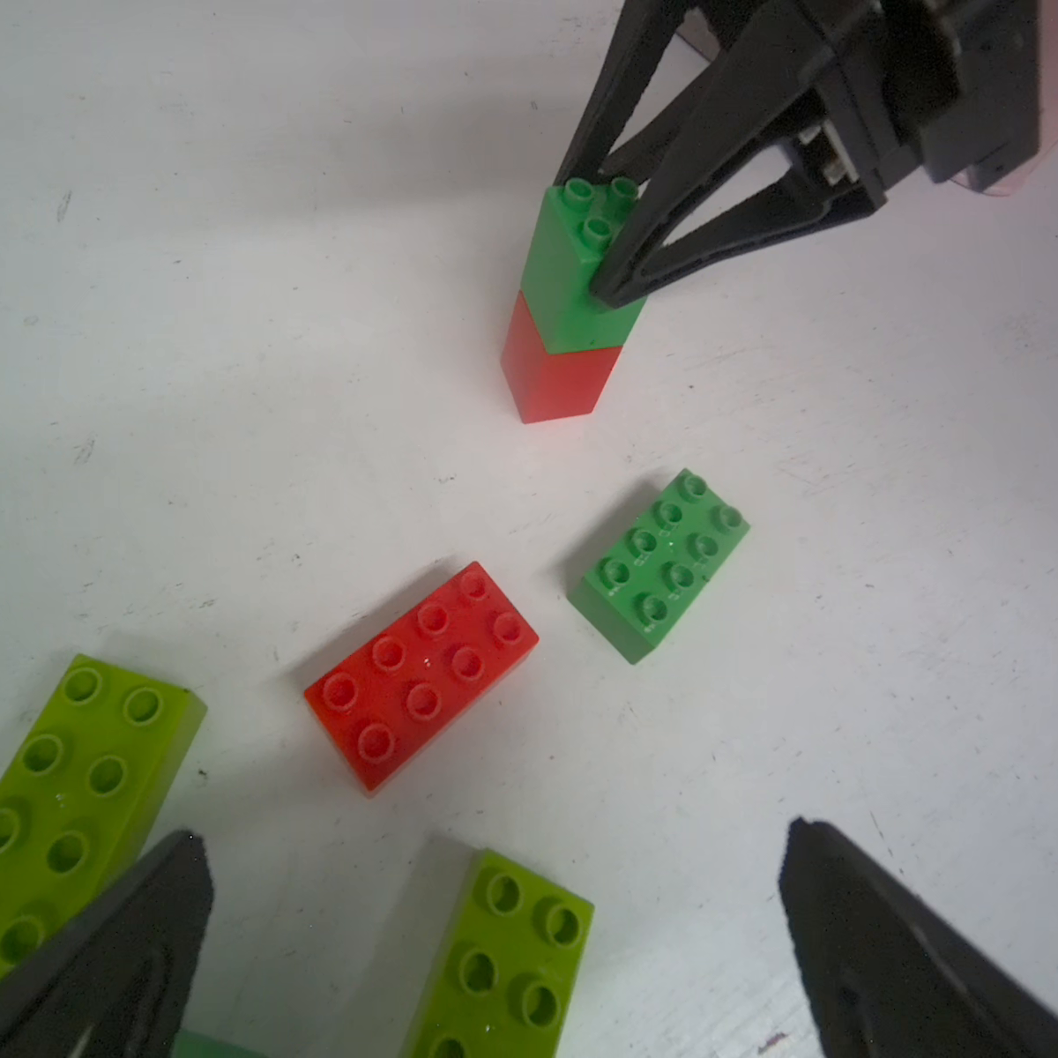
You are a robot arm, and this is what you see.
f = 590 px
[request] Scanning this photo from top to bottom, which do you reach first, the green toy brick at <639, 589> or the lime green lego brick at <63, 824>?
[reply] The green toy brick.
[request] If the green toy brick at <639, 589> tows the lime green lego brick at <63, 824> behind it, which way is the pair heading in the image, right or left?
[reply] Right.
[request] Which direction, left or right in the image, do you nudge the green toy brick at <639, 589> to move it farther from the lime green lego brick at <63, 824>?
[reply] Right.
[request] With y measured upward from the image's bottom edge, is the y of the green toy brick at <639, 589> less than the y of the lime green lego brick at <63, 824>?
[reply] No.
